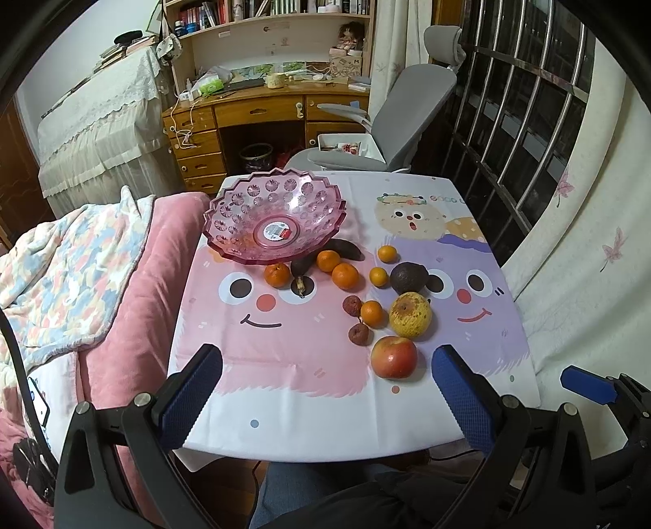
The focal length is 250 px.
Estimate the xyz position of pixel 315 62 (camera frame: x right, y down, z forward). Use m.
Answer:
(-0.063, -1.421, 1.209)

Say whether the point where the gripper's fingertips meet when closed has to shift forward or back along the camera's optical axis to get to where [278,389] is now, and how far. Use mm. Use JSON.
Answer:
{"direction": "forward", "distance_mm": 208}

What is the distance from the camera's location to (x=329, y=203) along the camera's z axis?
49.4 cm

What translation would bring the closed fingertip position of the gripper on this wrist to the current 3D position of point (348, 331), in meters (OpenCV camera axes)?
(0.038, 0.054, 0.263)

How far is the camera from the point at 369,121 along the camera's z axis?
3.357 ft

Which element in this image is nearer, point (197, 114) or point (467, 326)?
point (467, 326)

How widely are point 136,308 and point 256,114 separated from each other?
1.097 metres

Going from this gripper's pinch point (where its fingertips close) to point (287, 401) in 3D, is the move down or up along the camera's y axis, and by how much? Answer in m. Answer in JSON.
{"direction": "down", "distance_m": 0.146}

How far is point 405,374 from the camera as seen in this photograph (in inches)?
12.35

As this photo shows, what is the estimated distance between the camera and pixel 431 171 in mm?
1018

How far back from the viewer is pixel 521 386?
1.049 ft

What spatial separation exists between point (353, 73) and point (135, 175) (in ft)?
5.001

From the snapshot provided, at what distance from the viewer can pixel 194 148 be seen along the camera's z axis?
1.206m

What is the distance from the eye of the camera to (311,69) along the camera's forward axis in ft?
4.057

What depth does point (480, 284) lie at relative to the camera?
445 mm

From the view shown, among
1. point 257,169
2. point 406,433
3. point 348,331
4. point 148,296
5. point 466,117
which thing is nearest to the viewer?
point 406,433

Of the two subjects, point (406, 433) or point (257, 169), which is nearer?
point (406, 433)

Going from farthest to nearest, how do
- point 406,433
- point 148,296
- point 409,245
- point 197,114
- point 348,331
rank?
point 197,114
point 148,296
point 409,245
point 348,331
point 406,433

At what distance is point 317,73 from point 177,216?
47.33 inches

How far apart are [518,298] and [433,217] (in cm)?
27.8

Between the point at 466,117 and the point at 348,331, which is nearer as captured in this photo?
the point at 348,331

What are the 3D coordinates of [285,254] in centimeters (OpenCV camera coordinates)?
(-6.9, -3.9, 44.5)

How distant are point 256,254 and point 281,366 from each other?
209 millimetres

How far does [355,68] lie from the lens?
115.4 cm

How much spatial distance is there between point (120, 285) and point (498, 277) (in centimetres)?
99.7

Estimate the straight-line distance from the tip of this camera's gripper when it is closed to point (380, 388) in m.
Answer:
0.262

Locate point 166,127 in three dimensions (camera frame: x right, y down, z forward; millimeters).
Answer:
(-914, -859, 1041)
